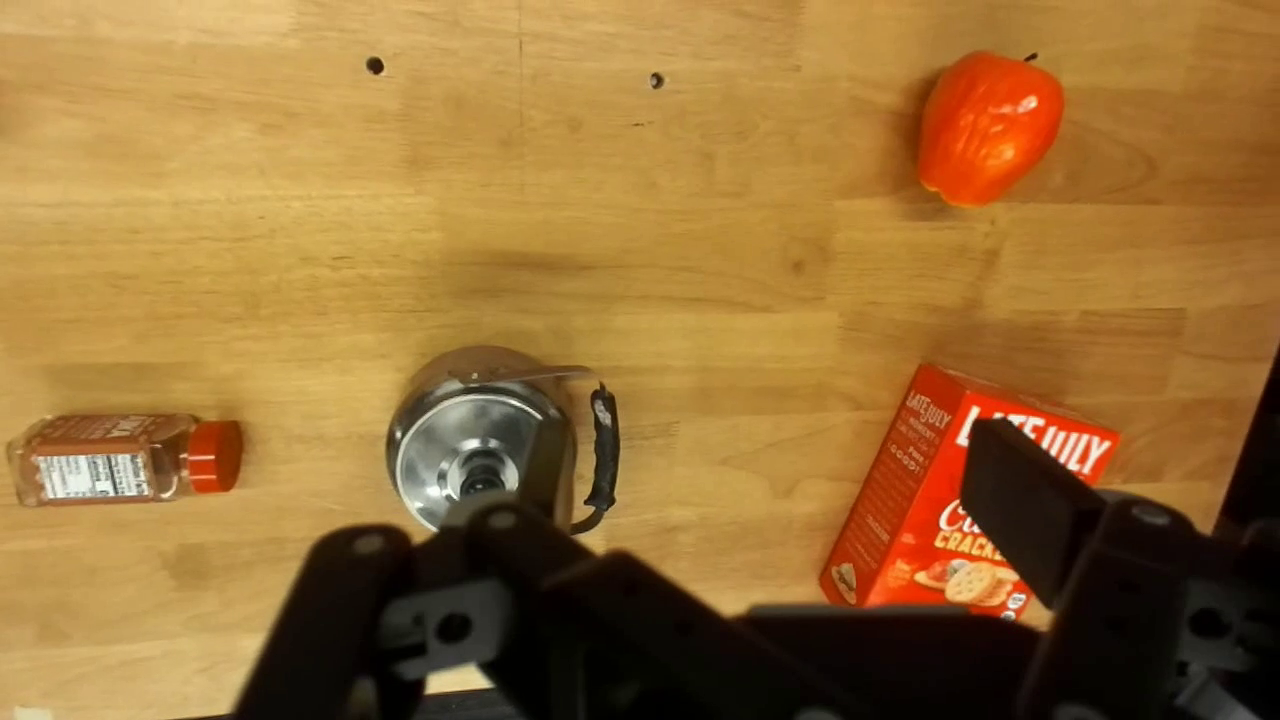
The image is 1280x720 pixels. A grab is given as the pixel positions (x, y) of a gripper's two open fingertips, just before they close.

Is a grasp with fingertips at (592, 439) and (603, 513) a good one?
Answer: No

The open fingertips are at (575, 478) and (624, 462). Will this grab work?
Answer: Yes

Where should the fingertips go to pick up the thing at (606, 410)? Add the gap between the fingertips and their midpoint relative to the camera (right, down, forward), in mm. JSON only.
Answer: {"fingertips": [[574, 450], [628, 449]], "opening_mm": 34, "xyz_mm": [-26, 55, 466]}

